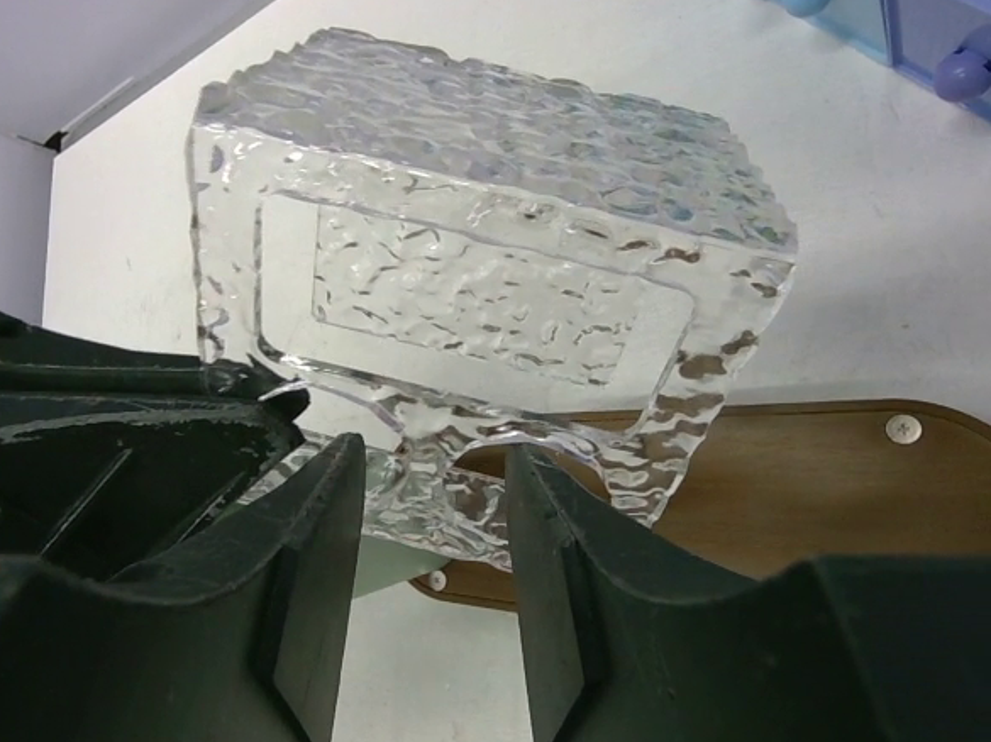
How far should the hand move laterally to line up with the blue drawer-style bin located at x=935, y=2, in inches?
Right 6.9in

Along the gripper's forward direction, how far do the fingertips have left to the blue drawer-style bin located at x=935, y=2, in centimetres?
Roughly 16.4cm

